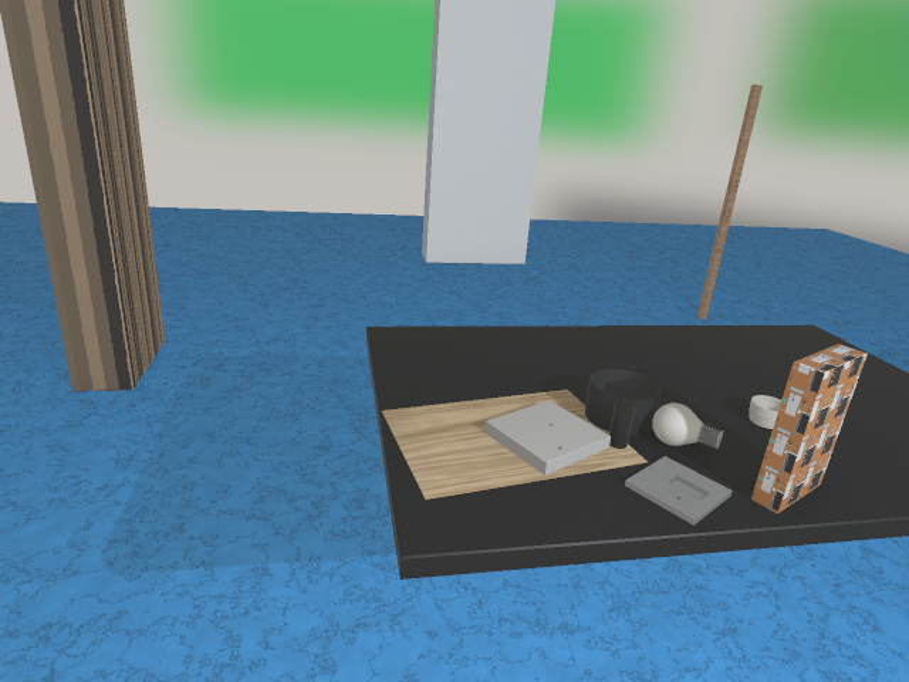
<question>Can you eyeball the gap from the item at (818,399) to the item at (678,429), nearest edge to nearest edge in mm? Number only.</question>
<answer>71</answer>
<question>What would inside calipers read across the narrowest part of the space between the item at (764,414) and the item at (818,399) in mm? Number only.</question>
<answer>111</answer>
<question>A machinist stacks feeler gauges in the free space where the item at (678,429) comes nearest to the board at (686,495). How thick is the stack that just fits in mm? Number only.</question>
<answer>29</answer>
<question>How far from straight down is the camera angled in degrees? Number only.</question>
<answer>67</answer>
